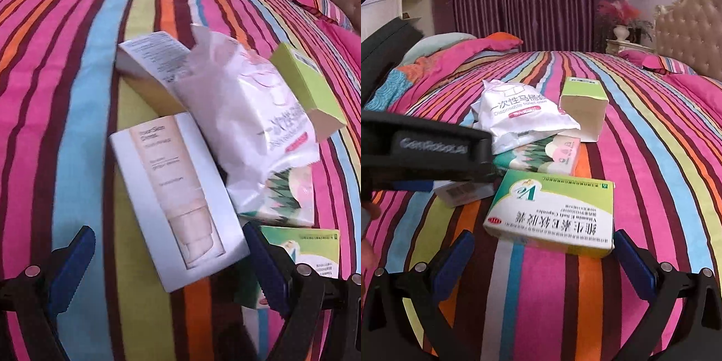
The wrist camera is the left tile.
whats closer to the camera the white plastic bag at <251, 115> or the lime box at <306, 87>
The white plastic bag
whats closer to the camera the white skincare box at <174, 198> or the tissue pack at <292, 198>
The white skincare box
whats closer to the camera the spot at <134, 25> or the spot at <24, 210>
The spot at <24, 210>
